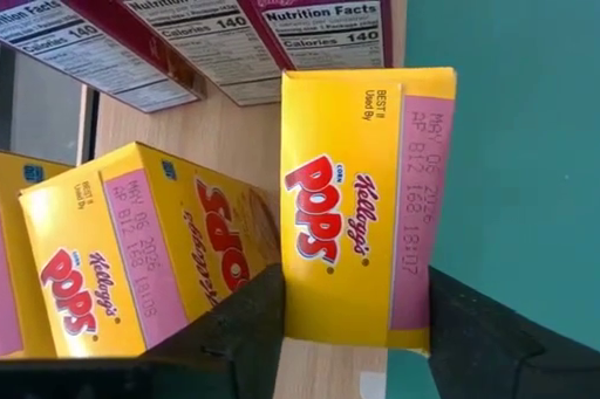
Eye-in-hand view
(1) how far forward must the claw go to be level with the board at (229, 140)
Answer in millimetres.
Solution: 137mm
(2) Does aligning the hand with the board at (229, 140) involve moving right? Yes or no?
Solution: No
